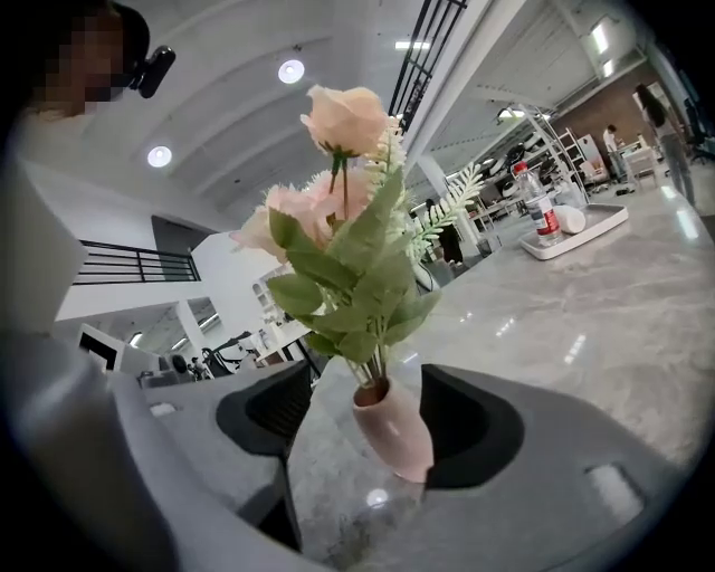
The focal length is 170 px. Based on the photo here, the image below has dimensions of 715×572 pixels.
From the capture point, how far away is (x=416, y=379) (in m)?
0.263

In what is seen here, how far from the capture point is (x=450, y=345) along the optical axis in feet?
0.957

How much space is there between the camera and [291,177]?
6.179 meters

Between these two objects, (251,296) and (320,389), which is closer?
(320,389)

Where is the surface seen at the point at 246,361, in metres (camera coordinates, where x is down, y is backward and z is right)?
(0.773, -1.366, -1.116)

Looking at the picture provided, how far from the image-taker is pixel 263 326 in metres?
1.389

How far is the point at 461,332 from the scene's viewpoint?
1.008ft

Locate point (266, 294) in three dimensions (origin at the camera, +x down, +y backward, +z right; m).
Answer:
(0.271, -3.358, -2.047)

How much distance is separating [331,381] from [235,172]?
23.645ft

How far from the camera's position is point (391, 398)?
0.103 metres

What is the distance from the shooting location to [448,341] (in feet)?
1.011

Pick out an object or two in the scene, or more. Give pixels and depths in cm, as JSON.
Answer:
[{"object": "pink vase", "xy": [392, 434], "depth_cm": 9.5}]

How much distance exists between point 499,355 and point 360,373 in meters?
0.227

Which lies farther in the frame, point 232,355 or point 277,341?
point 232,355

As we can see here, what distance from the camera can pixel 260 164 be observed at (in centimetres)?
484.3

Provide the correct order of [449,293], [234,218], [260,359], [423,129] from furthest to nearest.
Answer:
[234,218] → [423,129] → [260,359] → [449,293]

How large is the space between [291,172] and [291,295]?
7921 mm

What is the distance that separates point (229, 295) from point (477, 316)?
452.1 centimetres
